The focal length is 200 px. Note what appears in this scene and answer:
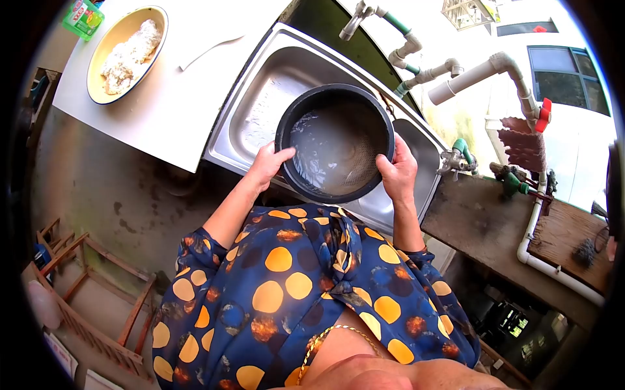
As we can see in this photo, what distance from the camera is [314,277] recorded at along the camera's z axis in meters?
0.202

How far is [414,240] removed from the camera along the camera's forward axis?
1.062 ft

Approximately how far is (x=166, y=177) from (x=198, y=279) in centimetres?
97.4

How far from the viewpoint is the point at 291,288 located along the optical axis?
0.179 meters

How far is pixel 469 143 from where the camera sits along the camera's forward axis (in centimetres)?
225.5

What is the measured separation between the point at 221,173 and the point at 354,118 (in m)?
0.768

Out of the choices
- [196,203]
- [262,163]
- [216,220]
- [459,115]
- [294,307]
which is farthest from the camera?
[459,115]

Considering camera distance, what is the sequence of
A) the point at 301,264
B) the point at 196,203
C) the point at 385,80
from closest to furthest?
the point at 301,264
the point at 385,80
the point at 196,203

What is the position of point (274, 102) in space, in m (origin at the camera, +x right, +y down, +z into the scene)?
(-0.147, -0.306, 0.636)

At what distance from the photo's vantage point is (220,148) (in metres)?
0.459

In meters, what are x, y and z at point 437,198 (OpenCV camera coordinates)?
(0.466, 0.030, 0.679)

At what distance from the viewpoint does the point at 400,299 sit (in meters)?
0.185

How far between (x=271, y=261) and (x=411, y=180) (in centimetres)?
24.8

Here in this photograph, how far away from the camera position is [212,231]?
30.9 cm

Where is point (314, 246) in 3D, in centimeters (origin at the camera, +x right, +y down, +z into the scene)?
(-0.2, 6.6, 22.9)

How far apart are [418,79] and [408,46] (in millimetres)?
146

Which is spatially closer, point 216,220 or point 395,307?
point 395,307

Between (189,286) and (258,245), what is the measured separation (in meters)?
0.115

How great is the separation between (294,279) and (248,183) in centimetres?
21.2

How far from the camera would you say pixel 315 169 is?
0.478 metres

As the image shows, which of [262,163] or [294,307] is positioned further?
[262,163]

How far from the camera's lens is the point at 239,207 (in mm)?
338

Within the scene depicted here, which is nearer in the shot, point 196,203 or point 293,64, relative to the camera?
point 293,64
